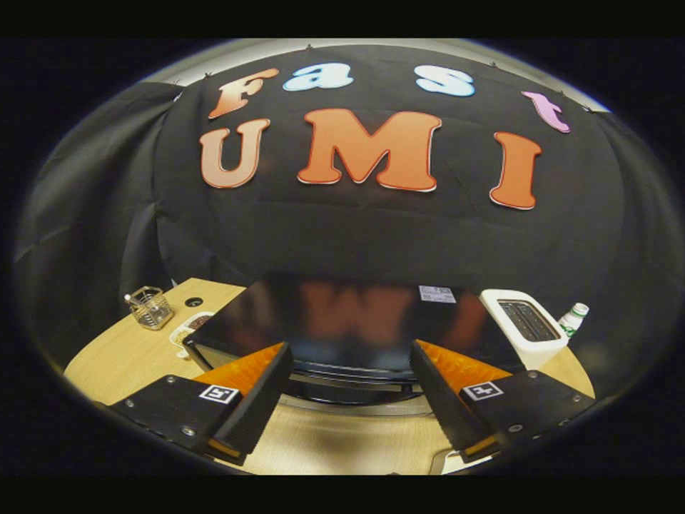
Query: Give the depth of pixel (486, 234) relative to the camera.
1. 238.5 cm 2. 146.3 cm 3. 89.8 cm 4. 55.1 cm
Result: 4
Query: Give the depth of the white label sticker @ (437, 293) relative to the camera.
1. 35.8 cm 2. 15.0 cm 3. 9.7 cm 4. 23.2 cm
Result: 1
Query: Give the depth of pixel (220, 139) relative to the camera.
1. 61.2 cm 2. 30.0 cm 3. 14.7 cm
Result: 1
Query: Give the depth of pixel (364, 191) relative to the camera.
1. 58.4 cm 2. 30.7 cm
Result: 1
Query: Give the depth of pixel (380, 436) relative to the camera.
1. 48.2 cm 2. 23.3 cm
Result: 2
